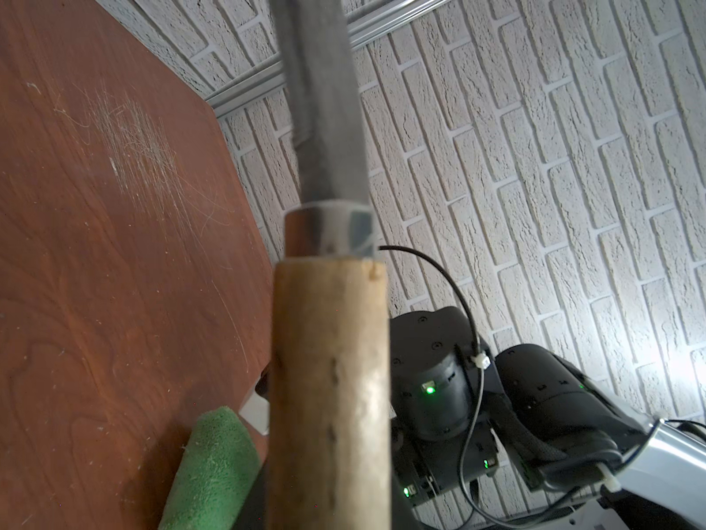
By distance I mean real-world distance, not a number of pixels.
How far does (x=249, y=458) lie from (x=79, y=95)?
0.316 metres

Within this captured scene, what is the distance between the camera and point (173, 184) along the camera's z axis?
0.334 m

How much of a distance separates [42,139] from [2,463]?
0.628 ft

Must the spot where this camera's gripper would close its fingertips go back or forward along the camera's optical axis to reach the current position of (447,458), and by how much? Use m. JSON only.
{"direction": "forward", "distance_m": 0.116}

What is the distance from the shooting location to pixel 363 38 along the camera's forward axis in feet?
1.915

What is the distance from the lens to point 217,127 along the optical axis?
558 mm

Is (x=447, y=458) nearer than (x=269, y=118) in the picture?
Yes

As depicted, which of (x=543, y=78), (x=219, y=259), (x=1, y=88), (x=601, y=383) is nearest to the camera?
(x=1, y=88)

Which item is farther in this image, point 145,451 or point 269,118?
point 269,118

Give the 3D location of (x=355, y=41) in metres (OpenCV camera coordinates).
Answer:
(0.002, -0.399, 0.583)

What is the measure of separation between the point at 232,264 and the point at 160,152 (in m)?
0.157

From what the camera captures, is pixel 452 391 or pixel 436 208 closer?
pixel 452 391

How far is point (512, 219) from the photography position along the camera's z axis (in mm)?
616

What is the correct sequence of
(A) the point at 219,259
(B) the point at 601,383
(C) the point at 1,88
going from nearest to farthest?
(C) the point at 1,88 → (A) the point at 219,259 → (B) the point at 601,383

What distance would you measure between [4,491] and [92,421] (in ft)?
0.148

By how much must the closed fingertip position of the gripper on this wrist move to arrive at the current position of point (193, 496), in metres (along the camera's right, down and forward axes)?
(-0.090, 0.080, 0.077)

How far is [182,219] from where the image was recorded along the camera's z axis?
1.071 feet

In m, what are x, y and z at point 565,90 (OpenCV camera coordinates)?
(0.384, -0.298, 0.592)

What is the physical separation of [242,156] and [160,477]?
24.97 inches

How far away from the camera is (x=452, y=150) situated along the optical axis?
608 mm

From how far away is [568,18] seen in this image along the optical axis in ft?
1.909

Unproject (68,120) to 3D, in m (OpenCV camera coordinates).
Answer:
(-0.227, -0.107, 0.218)

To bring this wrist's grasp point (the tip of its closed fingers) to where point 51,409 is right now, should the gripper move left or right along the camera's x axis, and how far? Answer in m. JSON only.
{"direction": "left", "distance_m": 0.152}

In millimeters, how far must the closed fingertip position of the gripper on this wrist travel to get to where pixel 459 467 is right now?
157

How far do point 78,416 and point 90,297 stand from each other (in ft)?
0.233

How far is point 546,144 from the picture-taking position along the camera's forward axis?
1.975 feet

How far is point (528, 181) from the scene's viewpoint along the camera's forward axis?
609 mm
